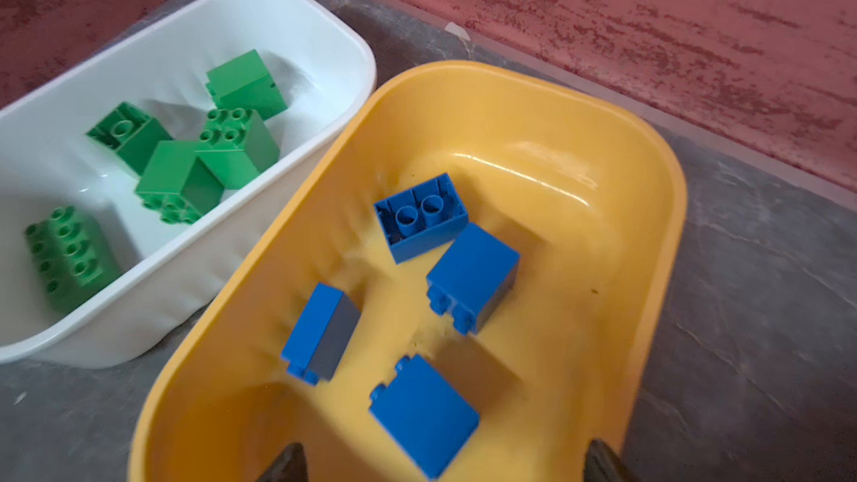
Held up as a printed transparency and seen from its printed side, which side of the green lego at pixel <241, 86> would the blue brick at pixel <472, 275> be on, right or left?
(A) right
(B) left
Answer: A
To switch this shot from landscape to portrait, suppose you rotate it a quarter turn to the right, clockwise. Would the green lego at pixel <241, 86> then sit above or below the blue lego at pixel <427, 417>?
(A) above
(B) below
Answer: A
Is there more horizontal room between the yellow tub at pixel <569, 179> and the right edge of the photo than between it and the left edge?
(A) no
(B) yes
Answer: A
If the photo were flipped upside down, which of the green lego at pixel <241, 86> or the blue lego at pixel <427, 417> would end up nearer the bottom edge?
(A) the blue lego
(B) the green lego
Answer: B
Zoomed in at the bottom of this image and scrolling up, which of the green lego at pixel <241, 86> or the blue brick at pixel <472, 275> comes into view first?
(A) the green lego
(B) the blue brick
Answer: B
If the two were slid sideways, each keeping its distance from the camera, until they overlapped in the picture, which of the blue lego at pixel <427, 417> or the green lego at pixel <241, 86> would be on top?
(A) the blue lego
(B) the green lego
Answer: A
